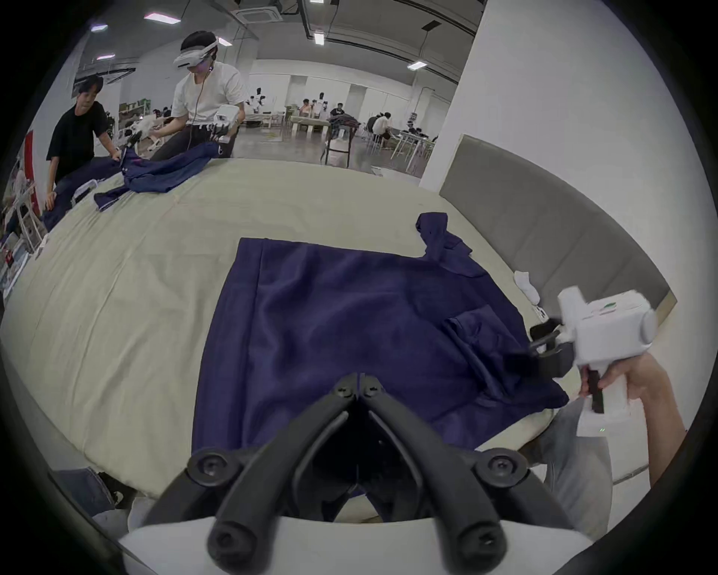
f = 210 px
3D distance between the point at <423, 248> and the point at <388, 173>: 312.2cm
camera-to-point at <433, 180> distance: 133.1cm
depth order the point at <286, 221> vs the point at <423, 248> - farther: the point at <423, 248>
viewer distance to the point at <496, 422>: 23.8cm
